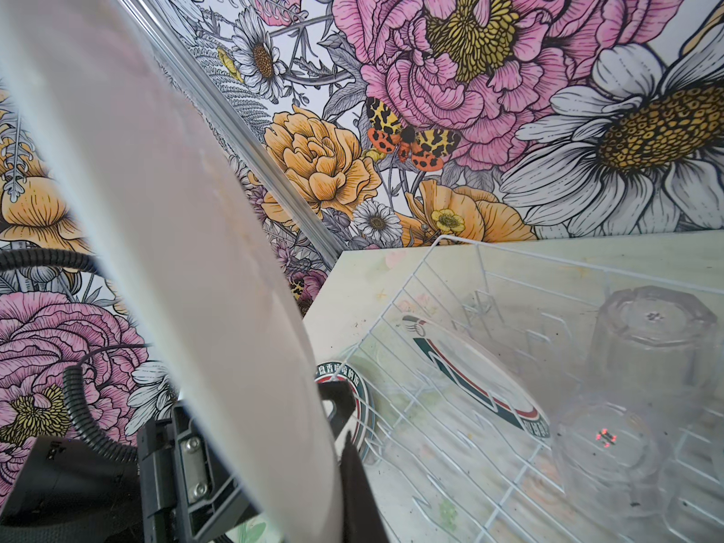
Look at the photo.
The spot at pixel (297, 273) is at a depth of 31.4 inches.
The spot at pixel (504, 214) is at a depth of 21.3 inches.
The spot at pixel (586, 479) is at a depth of 9.0 inches.
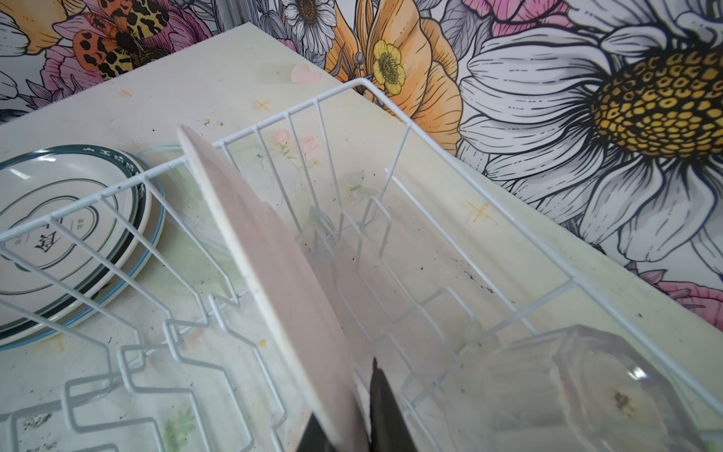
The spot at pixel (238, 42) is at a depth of 17.4 inches.
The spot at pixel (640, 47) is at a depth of 7.6 inches.
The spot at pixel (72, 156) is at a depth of 10.6 inches.
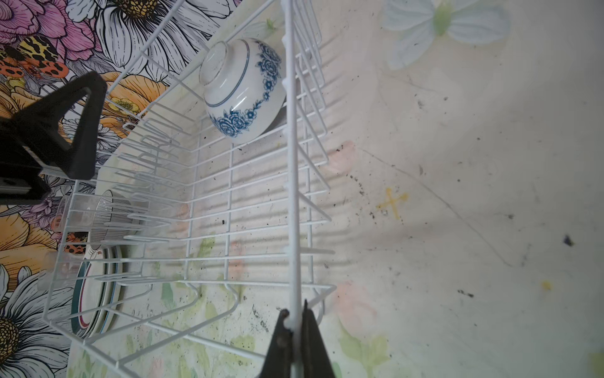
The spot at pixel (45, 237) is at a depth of 24.6 inches.
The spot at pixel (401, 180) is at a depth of 6.9 inches.
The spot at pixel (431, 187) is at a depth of 6.4 inches.
